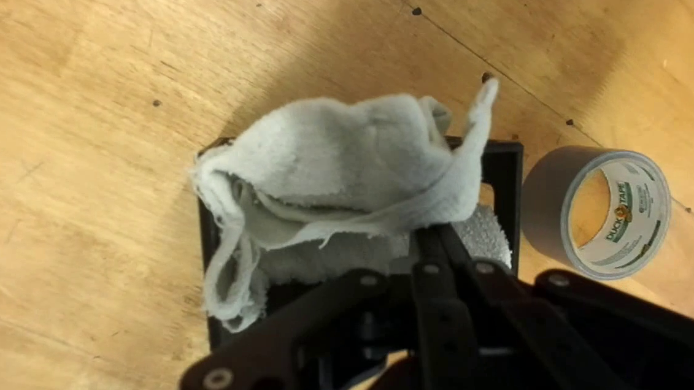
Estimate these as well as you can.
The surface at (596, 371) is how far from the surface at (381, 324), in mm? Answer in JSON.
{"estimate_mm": 50}
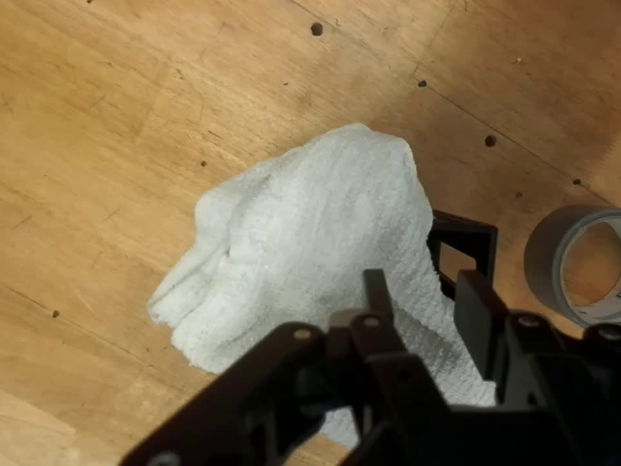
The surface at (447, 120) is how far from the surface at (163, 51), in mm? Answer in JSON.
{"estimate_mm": 221}
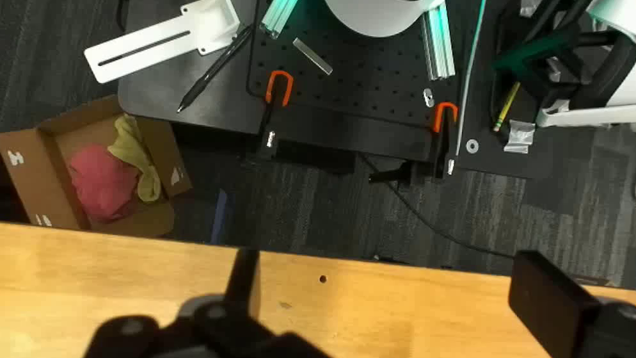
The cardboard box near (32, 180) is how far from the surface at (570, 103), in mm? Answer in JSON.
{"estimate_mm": 1098}
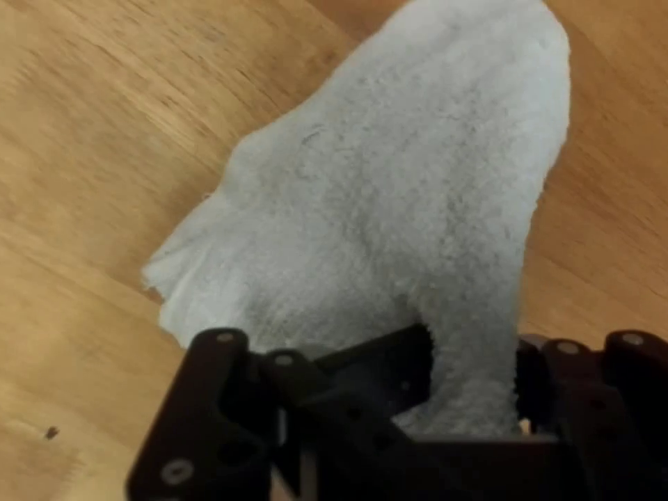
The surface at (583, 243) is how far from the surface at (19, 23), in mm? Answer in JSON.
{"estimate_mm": 288}
